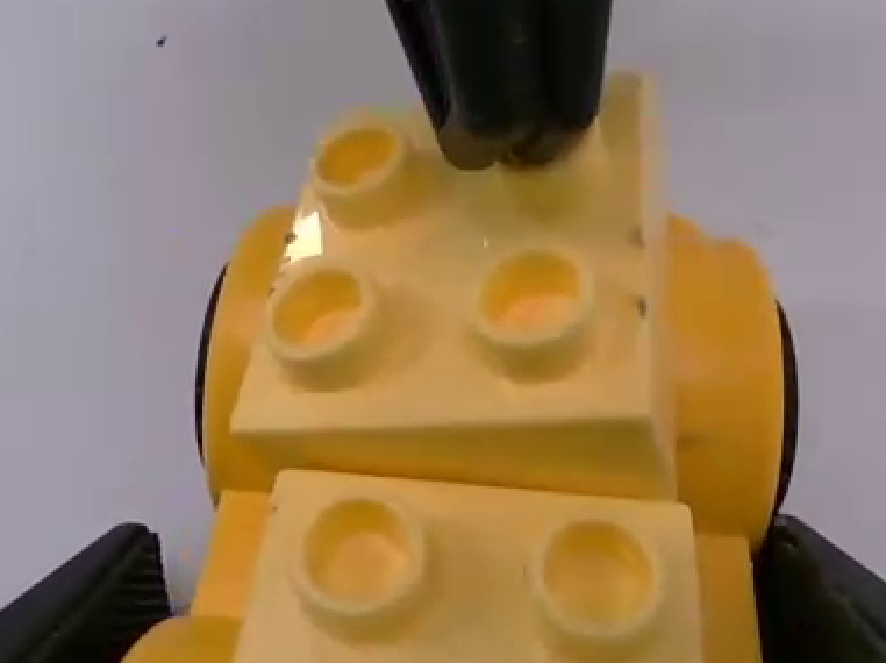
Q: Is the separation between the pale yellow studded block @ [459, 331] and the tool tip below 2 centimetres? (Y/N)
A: N.
